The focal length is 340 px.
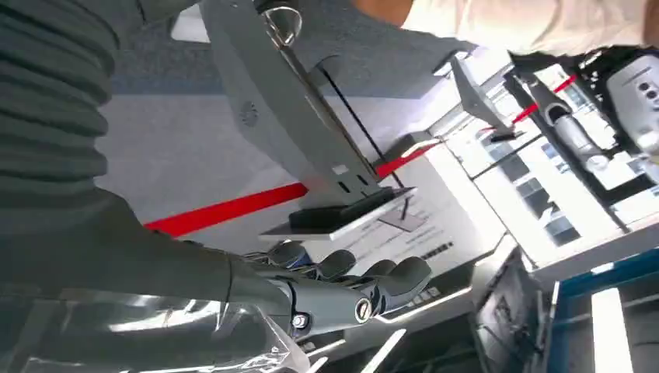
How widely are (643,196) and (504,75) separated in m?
2.325

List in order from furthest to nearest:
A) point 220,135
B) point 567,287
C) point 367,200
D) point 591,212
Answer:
point 591,212, point 567,287, point 220,135, point 367,200

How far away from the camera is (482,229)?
4.717 metres

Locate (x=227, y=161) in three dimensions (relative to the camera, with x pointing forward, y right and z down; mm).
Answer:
(2570, -787, -211)

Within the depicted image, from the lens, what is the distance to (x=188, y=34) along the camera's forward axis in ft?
4.367

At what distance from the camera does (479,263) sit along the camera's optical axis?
4640 millimetres

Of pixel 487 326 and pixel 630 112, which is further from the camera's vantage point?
pixel 487 326

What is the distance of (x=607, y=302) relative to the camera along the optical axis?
282.4 centimetres

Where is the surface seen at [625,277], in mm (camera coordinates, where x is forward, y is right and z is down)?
(3033, 2694, 811)

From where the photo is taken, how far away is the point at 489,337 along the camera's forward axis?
2321 millimetres

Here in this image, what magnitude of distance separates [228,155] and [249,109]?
4.748 feet

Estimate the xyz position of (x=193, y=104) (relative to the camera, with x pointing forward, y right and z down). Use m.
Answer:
(1.776, -0.727, -0.447)

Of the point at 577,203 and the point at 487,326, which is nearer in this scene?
the point at 487,326

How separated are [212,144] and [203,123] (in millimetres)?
283

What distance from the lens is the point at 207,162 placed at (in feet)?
7.954

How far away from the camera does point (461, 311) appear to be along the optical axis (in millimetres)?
4892

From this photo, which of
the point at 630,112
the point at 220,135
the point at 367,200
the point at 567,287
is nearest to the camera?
the point at 367,200

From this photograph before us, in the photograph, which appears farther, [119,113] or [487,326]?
[487,326]

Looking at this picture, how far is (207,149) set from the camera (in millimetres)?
2254

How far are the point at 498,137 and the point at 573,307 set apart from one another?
1886 mm

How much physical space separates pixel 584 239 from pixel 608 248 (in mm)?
355

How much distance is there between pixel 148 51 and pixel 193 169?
1.149 meters

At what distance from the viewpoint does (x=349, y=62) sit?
2.308 metres
